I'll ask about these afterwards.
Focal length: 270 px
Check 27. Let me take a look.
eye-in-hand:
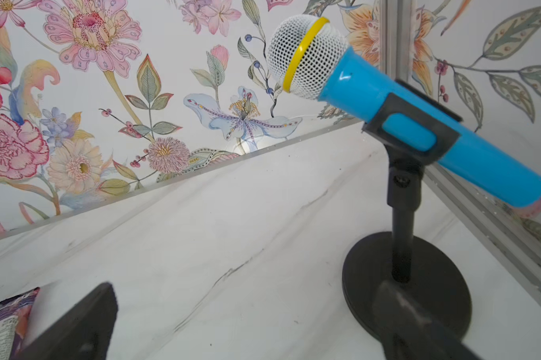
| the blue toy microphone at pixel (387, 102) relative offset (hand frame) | 9.0 centimetres right, then 3.7 centimetres up, then 9.4 centimetres forward |
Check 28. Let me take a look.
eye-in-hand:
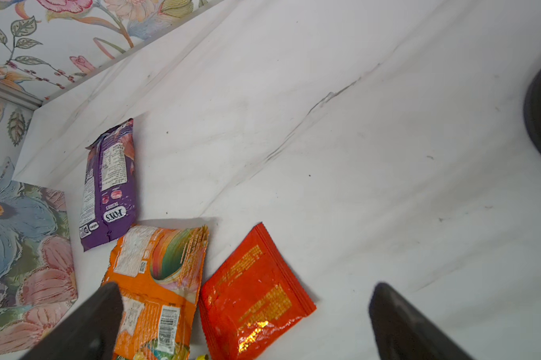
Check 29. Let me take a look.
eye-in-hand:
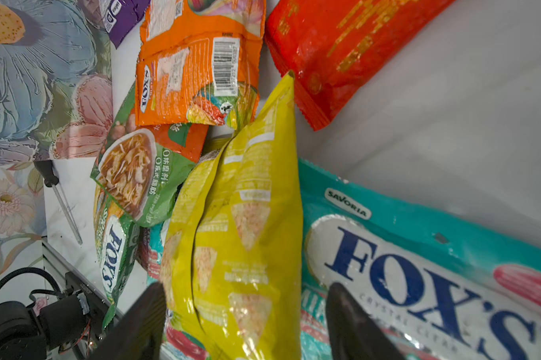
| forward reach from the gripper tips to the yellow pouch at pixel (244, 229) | 2.9 centimetres |
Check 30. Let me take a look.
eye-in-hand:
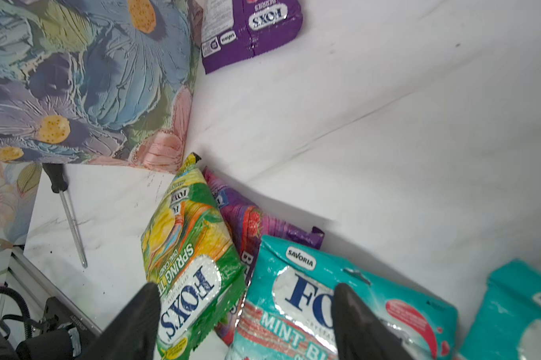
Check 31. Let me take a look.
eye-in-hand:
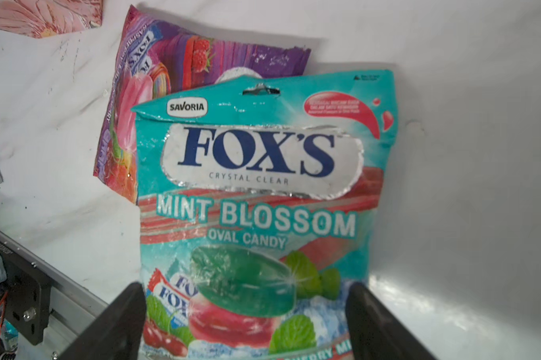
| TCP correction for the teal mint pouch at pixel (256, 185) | 0.7 centimetres right, then 1.7 centimetres up |
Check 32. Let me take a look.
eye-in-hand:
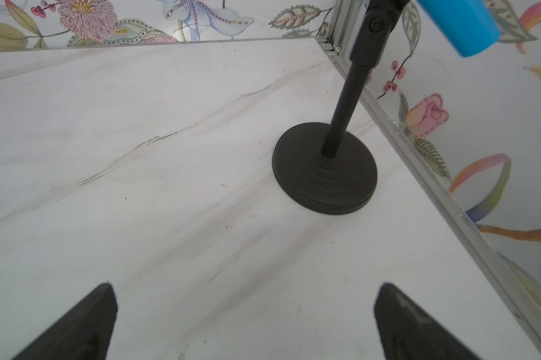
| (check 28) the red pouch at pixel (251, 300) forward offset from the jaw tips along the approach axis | 9.0 centimetres |
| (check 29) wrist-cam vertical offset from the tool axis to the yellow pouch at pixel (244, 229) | 0.3 centimetres up |
